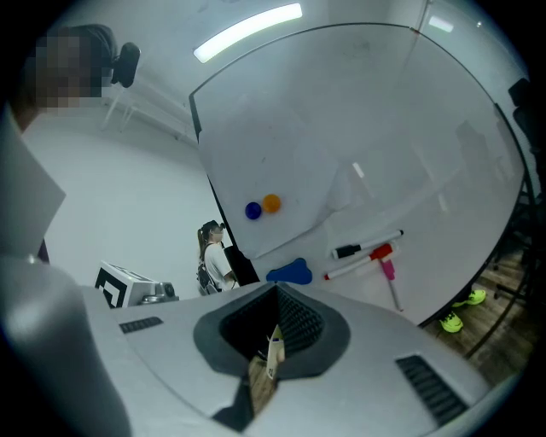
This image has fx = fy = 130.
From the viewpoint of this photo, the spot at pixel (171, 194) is 1489 millimetres away.
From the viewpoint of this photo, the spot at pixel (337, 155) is 181 millimetres away.
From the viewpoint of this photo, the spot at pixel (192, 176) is 2006 millimetres away.
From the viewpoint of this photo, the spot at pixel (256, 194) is 220 millimetres away.
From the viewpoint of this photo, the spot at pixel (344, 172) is 178 millimetres away.
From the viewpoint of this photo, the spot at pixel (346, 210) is 177 millimetres away.
